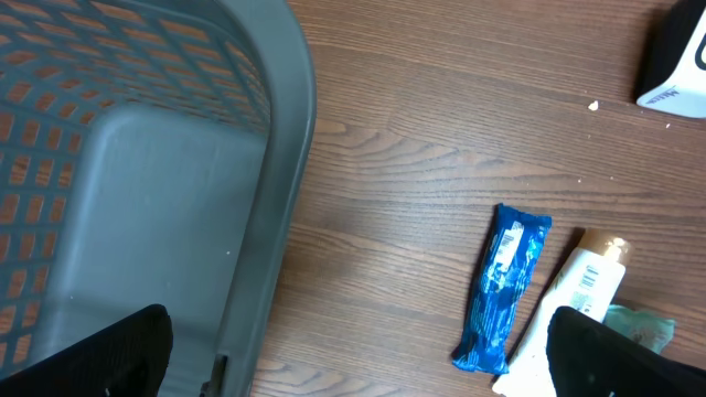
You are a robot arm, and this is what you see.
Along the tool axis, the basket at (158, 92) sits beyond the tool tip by 10.9 in.
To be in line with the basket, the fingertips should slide 7.3 in to the left.
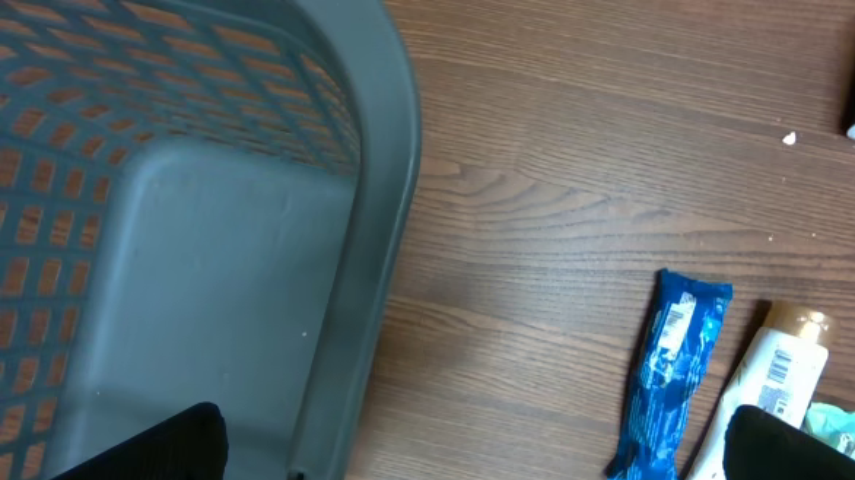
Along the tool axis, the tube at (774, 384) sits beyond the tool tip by 8.7 in.
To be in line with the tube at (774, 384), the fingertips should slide 9.5 in to the right.
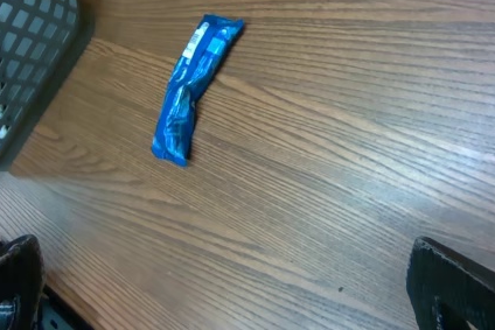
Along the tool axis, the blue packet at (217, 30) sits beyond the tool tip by 14.8 in.
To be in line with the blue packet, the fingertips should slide 0.3 in to the left.
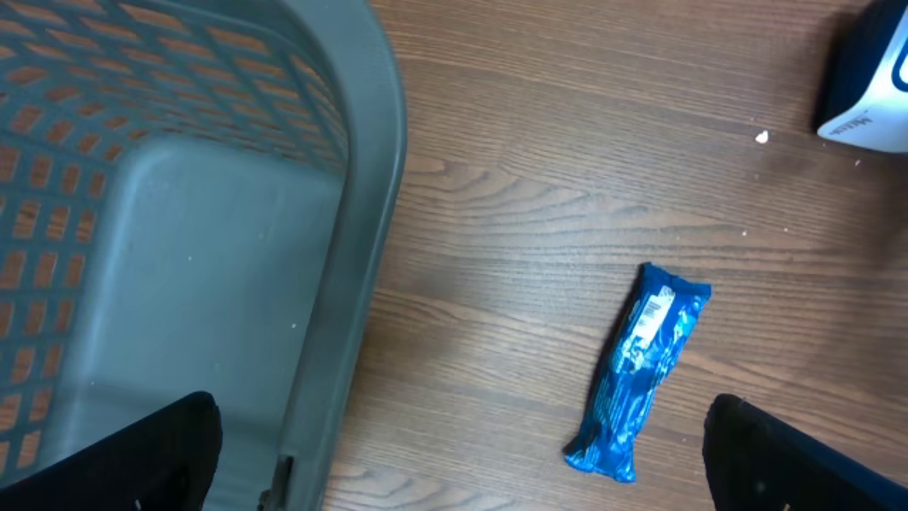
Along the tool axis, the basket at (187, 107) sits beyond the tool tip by 10.3 in.
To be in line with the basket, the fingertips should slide 7.4 in to the left.
